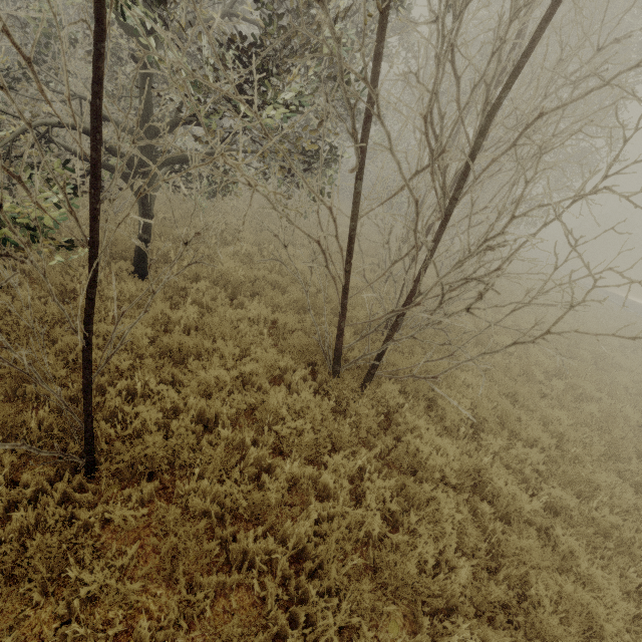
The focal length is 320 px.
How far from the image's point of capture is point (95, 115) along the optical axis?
2127mm

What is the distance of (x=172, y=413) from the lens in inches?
184

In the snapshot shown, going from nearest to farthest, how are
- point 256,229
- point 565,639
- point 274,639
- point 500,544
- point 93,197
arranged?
point 93,197 → point 274,639 → point 565,639 → point 500,544 → point 256,229

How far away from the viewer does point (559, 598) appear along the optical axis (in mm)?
3707

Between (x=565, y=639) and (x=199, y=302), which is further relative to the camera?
(x=199, y=302)

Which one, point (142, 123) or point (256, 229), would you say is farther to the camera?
point (256, 229)

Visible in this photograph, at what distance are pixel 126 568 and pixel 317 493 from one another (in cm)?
224

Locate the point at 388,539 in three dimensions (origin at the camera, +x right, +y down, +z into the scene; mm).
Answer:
(840, 2705, 3980)

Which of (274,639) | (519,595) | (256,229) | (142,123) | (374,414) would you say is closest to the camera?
(274,639)

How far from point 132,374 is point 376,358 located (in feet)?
12.6

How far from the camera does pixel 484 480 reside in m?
5.20

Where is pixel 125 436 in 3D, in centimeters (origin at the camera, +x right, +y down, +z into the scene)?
(-256, 152, 421)

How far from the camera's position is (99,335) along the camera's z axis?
18.0 ft

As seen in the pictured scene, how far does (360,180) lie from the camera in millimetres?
4020

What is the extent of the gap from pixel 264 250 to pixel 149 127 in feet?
14.2

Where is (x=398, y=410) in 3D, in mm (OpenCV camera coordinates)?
(1449, 1674, 5984)

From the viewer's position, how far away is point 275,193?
1.29 m

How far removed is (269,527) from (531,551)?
3.33m

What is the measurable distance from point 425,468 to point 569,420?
4.22m

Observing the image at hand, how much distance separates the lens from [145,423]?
419 cm

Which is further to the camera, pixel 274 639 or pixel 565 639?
pixel 565 639

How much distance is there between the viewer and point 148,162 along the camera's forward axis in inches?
106

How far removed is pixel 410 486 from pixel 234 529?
238 cm
